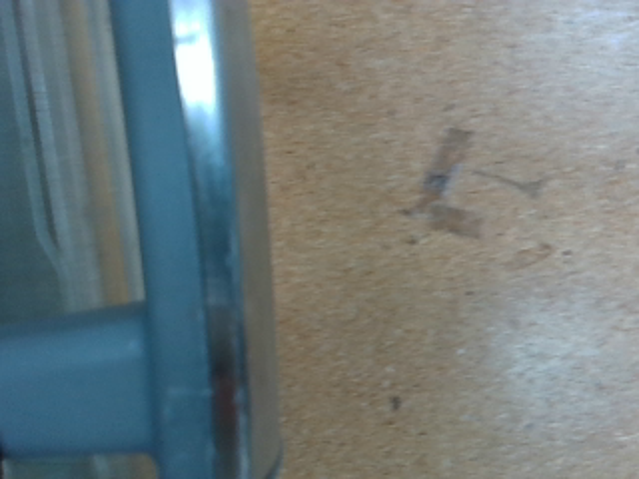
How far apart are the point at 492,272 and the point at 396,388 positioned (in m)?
0.070

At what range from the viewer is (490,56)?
25.6cm

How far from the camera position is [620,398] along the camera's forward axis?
0.847 ft

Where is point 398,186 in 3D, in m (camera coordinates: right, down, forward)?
(0.031, -0.023, 0.273)

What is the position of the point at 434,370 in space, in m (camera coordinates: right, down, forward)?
(0.048, 0.060, 0.279)

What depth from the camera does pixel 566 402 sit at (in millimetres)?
264

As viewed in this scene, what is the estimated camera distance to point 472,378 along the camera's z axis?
0.275 m

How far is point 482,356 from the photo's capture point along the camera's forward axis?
0.272m

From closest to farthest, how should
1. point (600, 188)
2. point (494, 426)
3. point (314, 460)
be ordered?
point (600, 188) → point (494, 426) → point (314, 460)

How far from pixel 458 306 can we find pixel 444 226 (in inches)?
1.43

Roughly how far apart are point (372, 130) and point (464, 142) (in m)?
0.041

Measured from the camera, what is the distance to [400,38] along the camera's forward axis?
0.869ft

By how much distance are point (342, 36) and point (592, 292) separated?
153 mm

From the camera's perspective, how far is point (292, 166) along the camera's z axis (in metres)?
0.285

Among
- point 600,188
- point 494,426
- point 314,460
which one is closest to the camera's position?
point 600,188

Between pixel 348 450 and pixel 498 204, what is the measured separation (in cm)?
13.7

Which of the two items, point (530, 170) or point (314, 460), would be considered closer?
point (530, 170)

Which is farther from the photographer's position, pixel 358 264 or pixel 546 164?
pixel 358 264

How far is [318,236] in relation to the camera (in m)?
0.286

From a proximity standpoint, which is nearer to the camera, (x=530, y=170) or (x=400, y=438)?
(x=530, y=170)

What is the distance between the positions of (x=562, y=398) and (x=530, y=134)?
0.114 m

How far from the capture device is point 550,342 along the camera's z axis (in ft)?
0.864

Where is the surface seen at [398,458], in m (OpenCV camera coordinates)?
(0.032, 0.104, 0.289)
